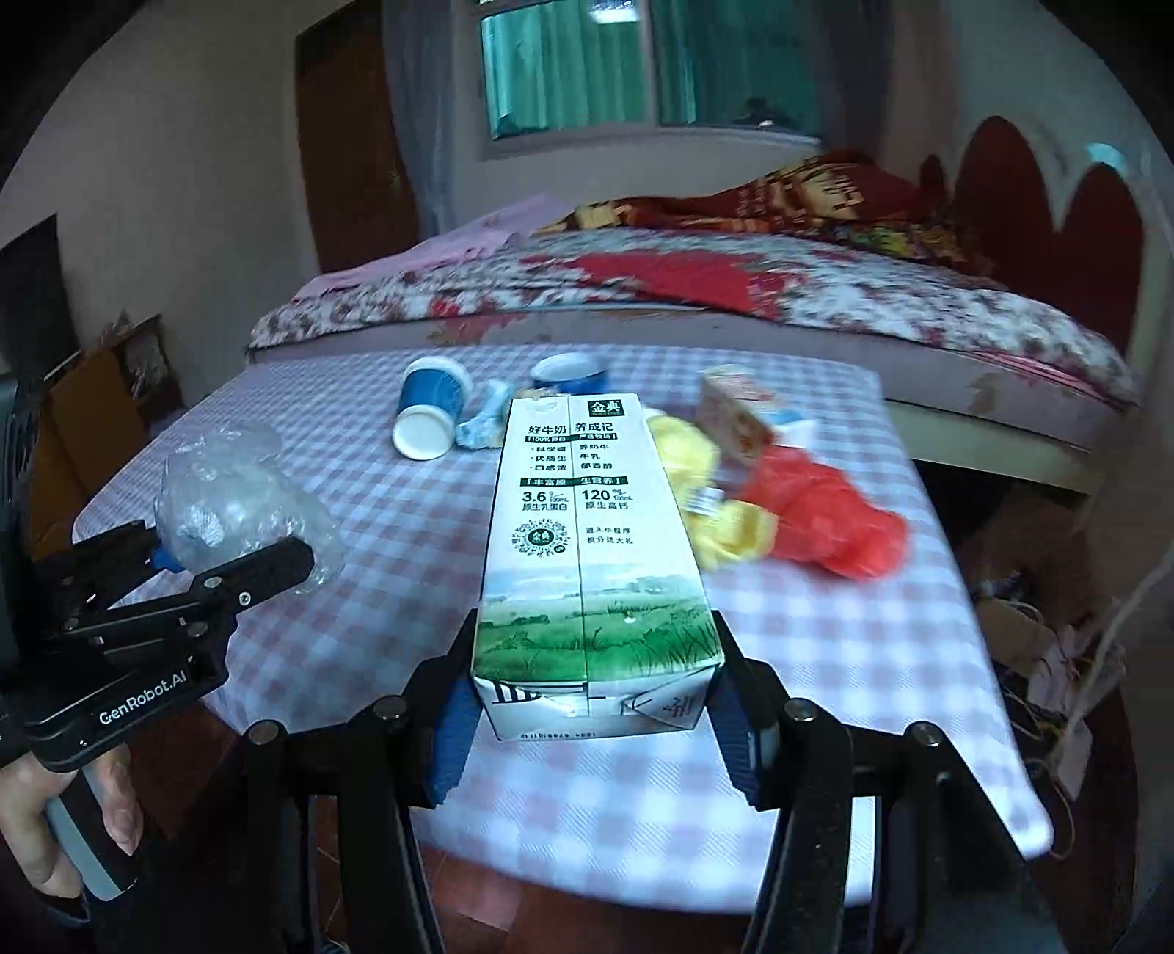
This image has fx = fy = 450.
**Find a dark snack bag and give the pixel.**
not visible

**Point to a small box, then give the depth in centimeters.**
(734, 419), 31.8 cm

